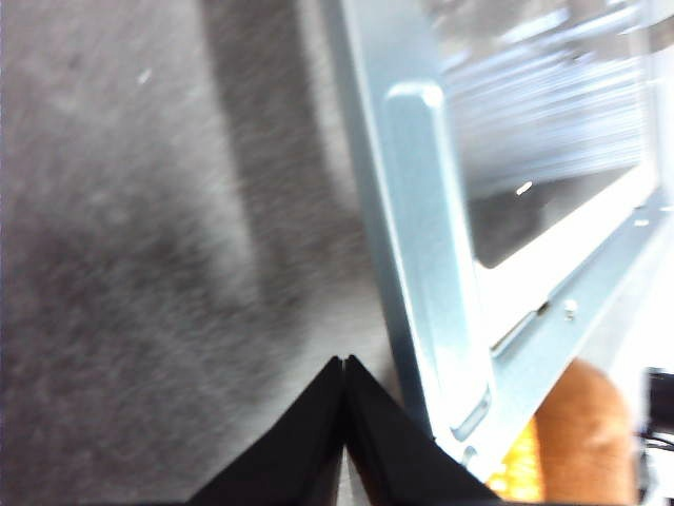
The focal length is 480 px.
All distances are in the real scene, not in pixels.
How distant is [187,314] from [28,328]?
0.032 metres

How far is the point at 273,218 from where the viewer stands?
0.130 meters

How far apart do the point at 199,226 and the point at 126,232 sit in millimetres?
17

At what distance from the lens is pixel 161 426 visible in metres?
0.106

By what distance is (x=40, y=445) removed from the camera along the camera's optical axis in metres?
0.088

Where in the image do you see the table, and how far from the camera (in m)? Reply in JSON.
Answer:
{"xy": [126, 265], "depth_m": 0.100}

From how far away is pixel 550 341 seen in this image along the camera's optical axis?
0.484ft

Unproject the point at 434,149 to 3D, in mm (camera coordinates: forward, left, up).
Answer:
(105, -20, 23)

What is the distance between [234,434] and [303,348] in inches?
1.18

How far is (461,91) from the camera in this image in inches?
7.88

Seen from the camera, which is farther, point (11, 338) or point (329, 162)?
point (329, 162)

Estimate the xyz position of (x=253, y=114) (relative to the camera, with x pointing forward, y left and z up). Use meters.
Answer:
(0.125, 0.024, 0.036)

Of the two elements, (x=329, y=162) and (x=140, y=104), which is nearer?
(x=140, y=104)

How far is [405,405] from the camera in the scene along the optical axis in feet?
0.340

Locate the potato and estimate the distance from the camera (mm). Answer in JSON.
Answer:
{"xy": [586, 432], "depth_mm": 200}

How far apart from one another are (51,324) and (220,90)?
6.5 centimetres

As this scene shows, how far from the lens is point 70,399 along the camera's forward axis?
0.302ft

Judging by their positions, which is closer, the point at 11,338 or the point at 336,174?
the point at 11,338

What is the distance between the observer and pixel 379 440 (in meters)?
0.080
